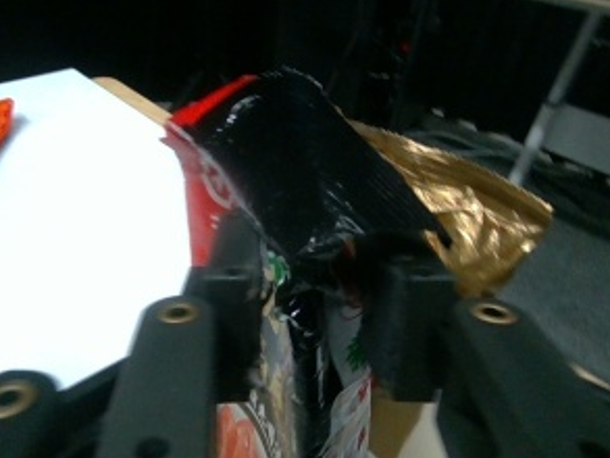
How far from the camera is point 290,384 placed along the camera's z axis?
0.093m

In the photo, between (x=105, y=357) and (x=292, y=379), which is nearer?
(x=292, y=379)

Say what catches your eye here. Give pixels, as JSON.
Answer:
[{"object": "gold packet", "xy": [467, 213]}]

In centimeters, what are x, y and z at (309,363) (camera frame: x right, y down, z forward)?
(0.1, 2.7, 9.2)

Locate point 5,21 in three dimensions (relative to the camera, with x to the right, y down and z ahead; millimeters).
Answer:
(-780, -541, 1096)

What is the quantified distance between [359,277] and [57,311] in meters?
0.295

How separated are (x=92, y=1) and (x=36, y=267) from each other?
1.210 metres

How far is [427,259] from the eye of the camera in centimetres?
8.7

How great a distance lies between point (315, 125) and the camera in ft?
0.410

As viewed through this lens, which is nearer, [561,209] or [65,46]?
[65,46]

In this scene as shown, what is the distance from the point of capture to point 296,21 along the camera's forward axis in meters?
1.415

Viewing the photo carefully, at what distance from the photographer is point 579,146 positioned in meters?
1.468

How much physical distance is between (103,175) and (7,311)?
18.4 centimetres

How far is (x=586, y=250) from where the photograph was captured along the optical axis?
156.6 centimetres

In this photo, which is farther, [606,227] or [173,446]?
[606,227]

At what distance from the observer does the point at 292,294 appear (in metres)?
0.087

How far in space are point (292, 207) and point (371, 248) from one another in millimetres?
18

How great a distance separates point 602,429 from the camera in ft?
0.176
